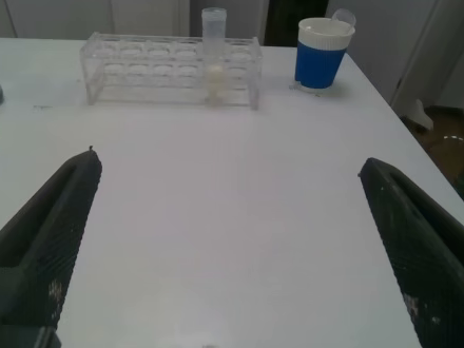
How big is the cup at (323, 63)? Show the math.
Physical size ≈ 10.3 cm
Edges: (321, 89), (327, 18)
Size in pixels = √((327 - 321)² + (89 - 18)²) = 71 px
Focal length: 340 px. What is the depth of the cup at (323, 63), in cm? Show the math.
Distance = focal length · physical size / size in pixels = 340 · 10.3 / 71 = 49.3 cm
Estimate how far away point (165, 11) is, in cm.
108.9
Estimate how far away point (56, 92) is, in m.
0.506
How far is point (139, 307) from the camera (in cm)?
25.8
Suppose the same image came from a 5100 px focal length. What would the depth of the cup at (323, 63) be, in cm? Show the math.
Distance = focal length · physical size / size in pixels = 5100 · 10.3 / 71 = 739.9 cm
